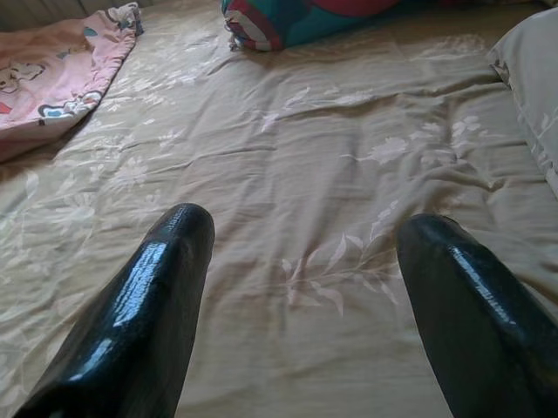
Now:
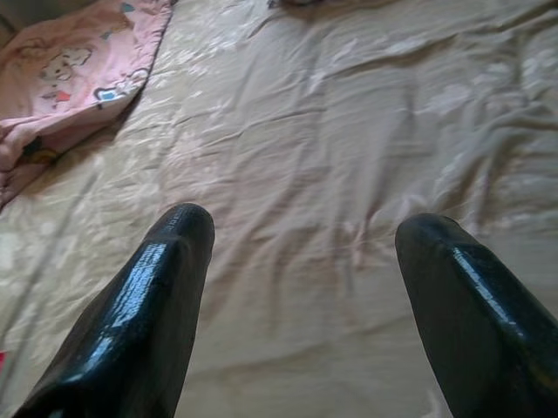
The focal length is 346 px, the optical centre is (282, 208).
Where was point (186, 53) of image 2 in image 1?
[144, 82]
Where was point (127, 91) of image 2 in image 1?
[75, 111]
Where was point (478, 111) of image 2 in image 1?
[413, 163]
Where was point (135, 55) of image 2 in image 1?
[90, 77]
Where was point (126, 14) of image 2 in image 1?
[88, 38]
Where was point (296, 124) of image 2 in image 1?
[245, 160]
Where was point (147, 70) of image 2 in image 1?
[101, 93]
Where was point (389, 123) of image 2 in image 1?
[333, 166]
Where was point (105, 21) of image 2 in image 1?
[65, 41]
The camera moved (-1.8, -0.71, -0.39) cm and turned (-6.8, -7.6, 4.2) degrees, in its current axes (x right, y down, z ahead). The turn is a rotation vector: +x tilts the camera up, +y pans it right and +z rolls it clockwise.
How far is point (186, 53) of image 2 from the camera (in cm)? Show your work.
Match in image 1: (144, 82)
Lens distortion: small
Corrected for the turn = (144, 82) rotated by (6.8, 7.6, -4.2) degrees = (179, 49)
Shift in x = 179 - 186 = -7 px, too small to triangulate
Estimated depth: about 84.7 cm
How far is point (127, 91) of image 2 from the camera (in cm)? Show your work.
Match in image 1: (75, 111)
Lens distortion: small
Corrected for the turn = (75, 111) rotated by (6.8, 7.6, -4.2) degrees = (119, 87)
Shift in x = 119 - 127 = -8 px, too small to triangulate
Estimated depth: about 78.2 cm
